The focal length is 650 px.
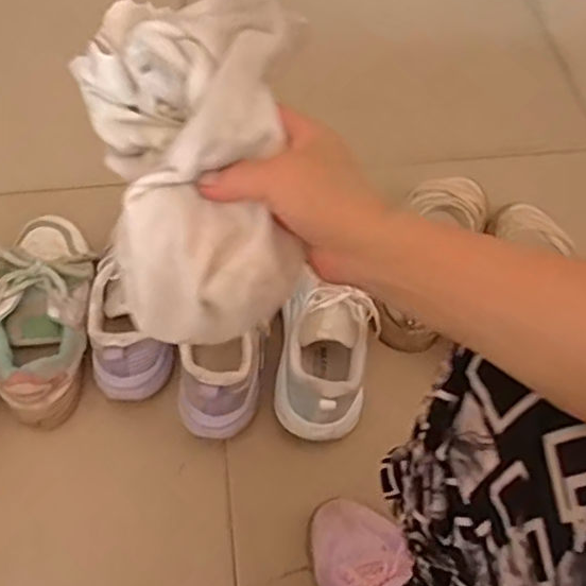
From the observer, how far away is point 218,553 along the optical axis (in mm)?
663

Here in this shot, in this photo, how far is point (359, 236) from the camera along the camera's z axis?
1.069 feet

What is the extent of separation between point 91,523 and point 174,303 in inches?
16.66

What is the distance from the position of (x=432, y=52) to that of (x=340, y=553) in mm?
845

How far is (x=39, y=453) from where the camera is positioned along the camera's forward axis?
2.265 ft

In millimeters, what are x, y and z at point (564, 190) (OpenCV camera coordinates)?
(378, -144, 922)

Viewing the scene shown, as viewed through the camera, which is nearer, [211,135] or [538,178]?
[211,135]

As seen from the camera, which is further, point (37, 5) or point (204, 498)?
point (37, 5)

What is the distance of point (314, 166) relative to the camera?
327 millimetres

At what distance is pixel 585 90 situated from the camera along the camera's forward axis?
1.085 metres

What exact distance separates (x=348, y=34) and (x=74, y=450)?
0.849 meters

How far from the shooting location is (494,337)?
1.033 feet

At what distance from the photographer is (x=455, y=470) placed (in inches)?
14.18

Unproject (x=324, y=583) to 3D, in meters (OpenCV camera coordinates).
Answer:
(0.029, 0.272, 0.627)

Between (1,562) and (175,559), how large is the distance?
0.558 feet

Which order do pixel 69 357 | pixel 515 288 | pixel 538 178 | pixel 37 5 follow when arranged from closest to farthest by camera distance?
pixel 515 288 → pixel 69 357 → pixel 538 178 → pixel 37 5

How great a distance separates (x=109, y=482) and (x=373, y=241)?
488mm

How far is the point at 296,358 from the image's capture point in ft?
2.260

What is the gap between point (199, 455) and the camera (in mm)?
707

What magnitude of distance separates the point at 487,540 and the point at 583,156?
28.55 inches

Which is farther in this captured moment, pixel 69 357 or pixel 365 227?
pixel 69 357

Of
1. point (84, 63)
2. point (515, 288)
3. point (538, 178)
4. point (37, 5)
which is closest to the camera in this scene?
point (515, 288)

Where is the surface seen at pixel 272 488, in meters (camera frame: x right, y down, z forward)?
(-0.022, 0.203, 0.688)
